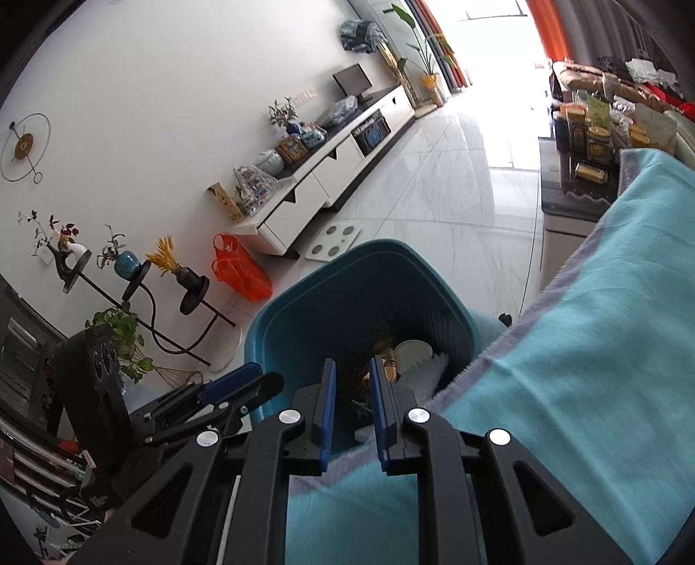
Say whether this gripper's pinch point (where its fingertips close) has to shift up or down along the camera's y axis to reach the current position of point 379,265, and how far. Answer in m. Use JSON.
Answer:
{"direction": "up", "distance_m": 0.075}

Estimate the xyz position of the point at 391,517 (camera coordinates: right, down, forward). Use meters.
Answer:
(0.018, 0.092, 0.085)

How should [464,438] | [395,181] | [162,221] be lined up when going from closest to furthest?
[464,438], [162,221], [395,181]

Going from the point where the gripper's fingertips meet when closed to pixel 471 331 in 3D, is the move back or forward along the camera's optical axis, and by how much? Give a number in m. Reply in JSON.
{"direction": "forward", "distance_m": 0.057}

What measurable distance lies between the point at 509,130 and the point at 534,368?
7.175 feet

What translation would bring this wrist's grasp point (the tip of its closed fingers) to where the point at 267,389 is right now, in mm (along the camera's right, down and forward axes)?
(-55, 20, 32)

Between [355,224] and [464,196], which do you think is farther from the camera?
[355,224]

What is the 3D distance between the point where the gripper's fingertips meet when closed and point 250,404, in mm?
71

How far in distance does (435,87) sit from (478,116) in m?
0.75

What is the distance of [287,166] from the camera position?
152.0 centimetres

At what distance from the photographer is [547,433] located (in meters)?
0.08

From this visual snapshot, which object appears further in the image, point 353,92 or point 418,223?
point 353,92

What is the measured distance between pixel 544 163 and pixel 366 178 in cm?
134.5

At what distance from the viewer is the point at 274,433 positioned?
0.228 feet

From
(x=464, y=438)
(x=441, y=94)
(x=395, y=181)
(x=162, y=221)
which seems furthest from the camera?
(x=441, y=94)

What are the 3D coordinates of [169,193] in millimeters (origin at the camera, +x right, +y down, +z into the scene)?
(-1034, -621, 1184)

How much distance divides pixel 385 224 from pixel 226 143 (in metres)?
1.13

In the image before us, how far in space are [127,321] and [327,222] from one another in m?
1.31

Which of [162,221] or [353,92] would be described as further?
[353,92]

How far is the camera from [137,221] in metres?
1.09

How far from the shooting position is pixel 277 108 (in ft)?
4.72

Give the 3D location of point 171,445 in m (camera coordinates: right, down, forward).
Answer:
(-0.107, 0.086, 0.117)

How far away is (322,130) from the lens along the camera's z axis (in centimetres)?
161.7

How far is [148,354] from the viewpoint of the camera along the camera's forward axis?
1.25m

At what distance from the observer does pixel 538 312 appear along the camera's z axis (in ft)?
0.37

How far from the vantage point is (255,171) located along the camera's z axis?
4.587 feet

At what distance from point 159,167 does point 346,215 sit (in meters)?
1.21
